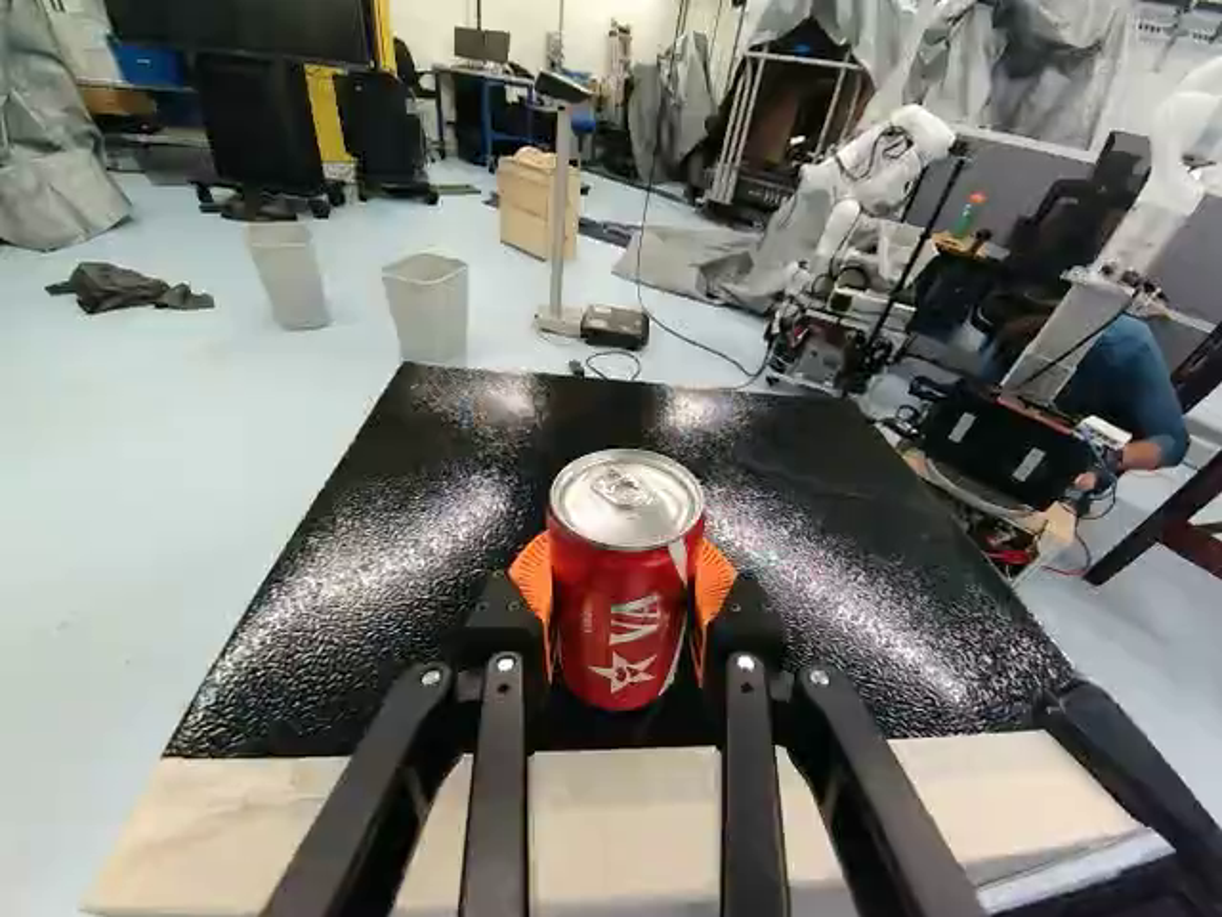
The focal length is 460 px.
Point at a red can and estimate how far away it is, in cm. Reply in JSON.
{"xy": [625, 514], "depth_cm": 16.6}
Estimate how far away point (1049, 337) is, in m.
1.220
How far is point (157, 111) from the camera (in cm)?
363.5
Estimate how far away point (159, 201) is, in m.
3.127
